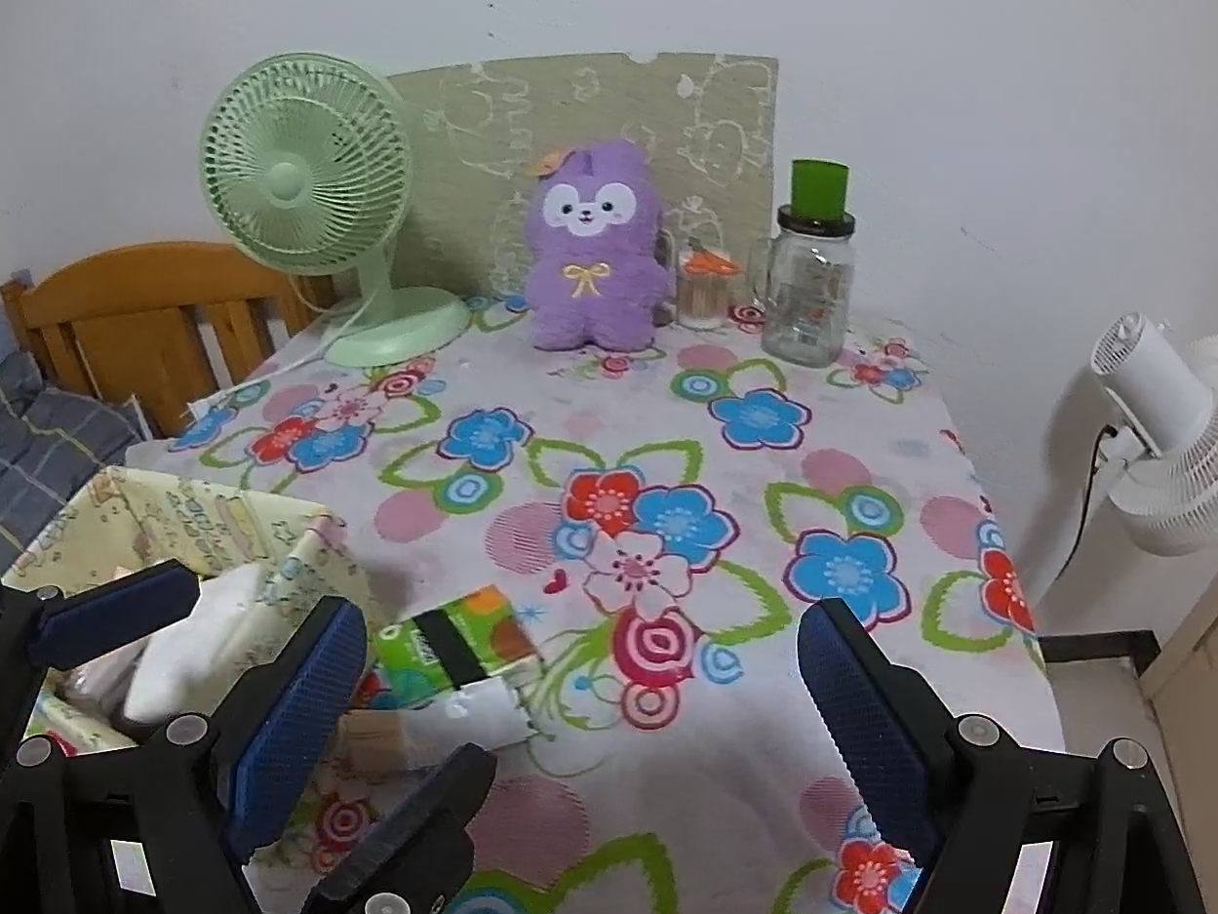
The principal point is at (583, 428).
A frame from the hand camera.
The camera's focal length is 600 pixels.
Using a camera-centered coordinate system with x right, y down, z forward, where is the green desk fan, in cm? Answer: -23.1, -24.6, 42.6
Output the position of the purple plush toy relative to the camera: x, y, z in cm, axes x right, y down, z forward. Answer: 1.7, -14.8, 54.6
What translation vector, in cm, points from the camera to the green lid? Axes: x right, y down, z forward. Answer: 20.0, -22.2, 45.0
